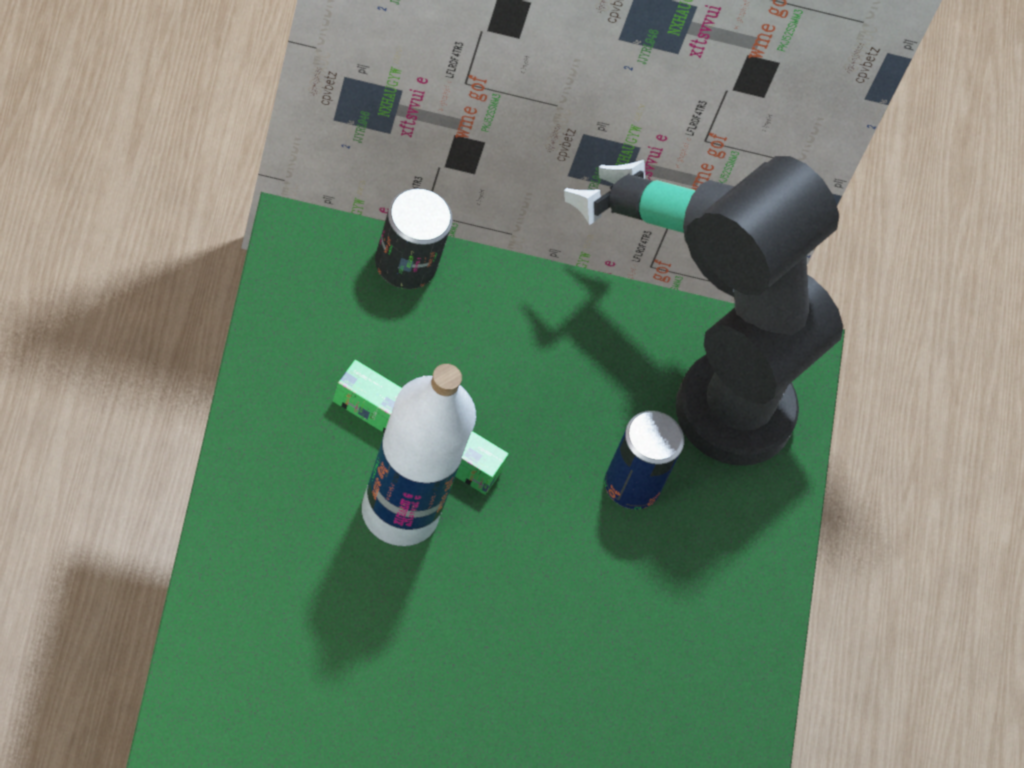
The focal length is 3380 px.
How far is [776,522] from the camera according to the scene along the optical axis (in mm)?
3865

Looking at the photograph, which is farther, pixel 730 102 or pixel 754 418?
pixel 730 102

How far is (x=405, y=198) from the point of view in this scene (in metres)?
3.85

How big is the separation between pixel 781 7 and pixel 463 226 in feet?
2.23

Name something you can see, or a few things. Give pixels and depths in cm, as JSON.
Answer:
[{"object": "bottle", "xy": [419, 457], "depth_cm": 358.2}]

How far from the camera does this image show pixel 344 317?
3890 millimetres

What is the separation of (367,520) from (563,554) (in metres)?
0.23

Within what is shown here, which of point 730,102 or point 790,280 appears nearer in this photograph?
point 790,280

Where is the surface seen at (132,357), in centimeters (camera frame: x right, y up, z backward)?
(-50.9, 3.6, -452.6)

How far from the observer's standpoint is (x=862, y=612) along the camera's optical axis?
4545 millimetres

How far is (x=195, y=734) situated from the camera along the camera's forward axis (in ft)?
11.83

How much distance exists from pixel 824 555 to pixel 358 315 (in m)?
0.96

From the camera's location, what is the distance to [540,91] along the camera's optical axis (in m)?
4.22

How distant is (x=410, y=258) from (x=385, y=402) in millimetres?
179

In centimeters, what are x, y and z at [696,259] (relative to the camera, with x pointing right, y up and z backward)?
(20.5, 13.8, -374.6)

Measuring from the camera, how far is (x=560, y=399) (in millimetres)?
3891

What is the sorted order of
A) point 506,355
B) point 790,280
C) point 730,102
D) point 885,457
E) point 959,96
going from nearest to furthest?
1. point 790,280
2. point 506,355
3. point 730,102
4. point 885,457
5. point 959,96

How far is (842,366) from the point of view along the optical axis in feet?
15.52
